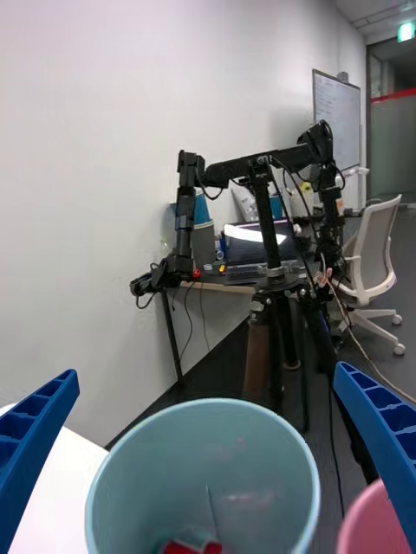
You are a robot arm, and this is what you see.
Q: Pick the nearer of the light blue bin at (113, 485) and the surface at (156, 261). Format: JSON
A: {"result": "light blue bin at (113, 485)"}
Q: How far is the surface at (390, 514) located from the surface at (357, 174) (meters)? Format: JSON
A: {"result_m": 4.47}
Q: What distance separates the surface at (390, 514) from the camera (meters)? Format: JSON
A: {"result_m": 0.22}
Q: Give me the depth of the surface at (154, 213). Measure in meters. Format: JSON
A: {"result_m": 1.81}
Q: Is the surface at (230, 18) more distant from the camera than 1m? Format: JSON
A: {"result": true}
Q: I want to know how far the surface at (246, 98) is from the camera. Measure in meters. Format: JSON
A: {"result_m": 2.51}
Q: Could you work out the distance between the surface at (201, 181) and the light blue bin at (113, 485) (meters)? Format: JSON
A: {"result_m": 0.59}
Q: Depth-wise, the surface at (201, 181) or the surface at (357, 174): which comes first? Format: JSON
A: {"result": "surface at (201, 181)"}
